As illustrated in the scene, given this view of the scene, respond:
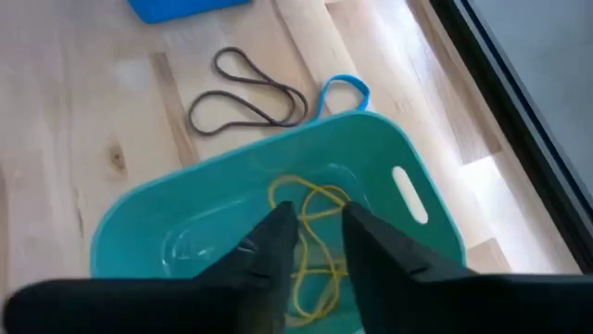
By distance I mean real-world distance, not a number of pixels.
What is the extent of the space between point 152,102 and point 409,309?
0.197 meters

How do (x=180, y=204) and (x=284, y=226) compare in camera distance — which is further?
(x=180, y=204)

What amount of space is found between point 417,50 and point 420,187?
0.145 metres

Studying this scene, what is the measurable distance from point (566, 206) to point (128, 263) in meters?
0.283

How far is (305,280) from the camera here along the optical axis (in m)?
0.180

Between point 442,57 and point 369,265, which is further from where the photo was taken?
point 442,57

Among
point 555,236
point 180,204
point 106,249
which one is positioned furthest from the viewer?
point 555,236

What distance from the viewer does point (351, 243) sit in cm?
9.2

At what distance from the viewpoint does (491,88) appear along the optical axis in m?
0.238

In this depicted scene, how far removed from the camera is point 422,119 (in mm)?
230

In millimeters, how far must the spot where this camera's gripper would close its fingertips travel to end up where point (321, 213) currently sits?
86

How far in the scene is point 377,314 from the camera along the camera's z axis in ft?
0.247

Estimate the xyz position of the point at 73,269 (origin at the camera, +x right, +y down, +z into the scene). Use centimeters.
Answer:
(-12.4, 5.8, 16.7)

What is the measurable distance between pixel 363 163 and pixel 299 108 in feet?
0.206

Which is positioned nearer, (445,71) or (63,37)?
(63,37)

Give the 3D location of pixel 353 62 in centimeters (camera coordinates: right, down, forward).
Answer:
(4.6, -8.0, 23.5)

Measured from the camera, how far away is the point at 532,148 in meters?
0.224

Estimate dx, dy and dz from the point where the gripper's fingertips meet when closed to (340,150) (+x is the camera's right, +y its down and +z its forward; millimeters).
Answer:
(17, -27, 74)

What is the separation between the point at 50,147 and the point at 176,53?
3.92 inches

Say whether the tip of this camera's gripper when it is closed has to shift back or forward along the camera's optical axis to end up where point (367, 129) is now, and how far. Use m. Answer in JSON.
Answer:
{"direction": "forward", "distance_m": 0.053}

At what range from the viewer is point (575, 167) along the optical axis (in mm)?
219

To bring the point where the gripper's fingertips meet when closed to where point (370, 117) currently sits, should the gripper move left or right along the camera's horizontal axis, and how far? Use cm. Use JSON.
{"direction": "right", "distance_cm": 2.8}

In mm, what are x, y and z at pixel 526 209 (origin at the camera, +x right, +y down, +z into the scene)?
(174, 33, 223)

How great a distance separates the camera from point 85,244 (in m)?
0.171

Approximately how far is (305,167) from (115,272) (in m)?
0.113

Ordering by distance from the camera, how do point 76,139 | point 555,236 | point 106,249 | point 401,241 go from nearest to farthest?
point 401,241, point 106,249, point 76,139, point 555,236

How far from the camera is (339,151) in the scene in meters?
0.184
